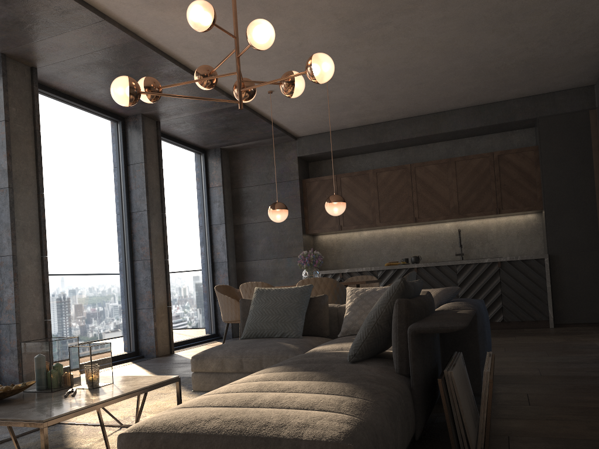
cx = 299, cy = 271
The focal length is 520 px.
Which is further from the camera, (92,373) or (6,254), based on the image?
(6,254)

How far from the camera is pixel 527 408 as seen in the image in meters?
2.90

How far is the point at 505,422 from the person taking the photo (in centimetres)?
267

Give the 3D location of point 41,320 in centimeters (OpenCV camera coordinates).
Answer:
(-240, 45, 481)

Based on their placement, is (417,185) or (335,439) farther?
(417,185)

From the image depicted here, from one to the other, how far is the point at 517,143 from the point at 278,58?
155 inches

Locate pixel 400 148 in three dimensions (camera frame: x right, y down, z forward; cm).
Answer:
(156, -190, 792)

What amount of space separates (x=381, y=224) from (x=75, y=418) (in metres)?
5.37

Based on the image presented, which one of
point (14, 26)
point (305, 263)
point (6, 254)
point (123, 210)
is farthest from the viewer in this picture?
point (123, 210)

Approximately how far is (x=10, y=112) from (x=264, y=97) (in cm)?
277

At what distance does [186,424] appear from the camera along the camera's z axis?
5.61ft

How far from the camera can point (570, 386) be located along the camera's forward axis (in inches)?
132

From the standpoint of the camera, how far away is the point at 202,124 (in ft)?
22.8

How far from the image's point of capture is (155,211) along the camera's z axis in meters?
6.54

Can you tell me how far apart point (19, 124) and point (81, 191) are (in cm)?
111

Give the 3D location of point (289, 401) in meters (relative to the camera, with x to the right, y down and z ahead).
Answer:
(-0.03, 0.46, 1.81)

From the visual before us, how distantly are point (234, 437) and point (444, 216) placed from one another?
632 cm

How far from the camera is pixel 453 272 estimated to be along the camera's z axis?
7.07m

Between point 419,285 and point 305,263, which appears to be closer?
point 419,285

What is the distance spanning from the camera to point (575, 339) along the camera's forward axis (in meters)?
5.49

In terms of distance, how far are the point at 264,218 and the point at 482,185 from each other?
3287 mm

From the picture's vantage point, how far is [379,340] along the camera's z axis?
257 centimetres

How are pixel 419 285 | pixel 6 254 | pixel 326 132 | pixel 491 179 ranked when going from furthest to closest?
pixel 326 132 → pixel 491 179 → pixel 6 254 → pixel 419 285
